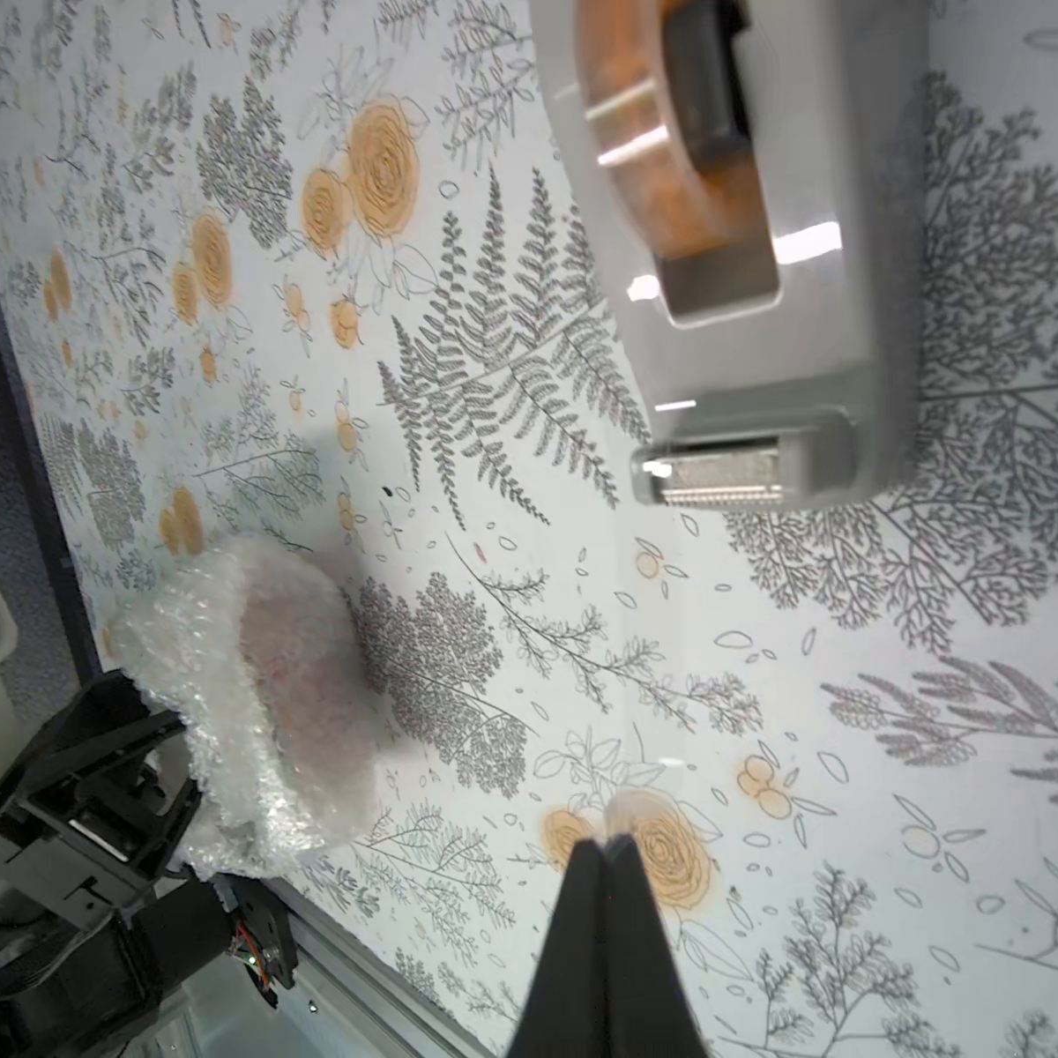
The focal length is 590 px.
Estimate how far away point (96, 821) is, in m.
0.245
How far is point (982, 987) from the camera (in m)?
0.143
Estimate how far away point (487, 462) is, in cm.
20.7
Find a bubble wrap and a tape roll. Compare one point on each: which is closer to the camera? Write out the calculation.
Bubble wrap: pixel (238, 644), depth ≈ 22.7 cm
Tape roll: pixel (690, 211), depth ≈ 10.3 cm
Depths: 10.3 < 22.7
Answer: tape roll
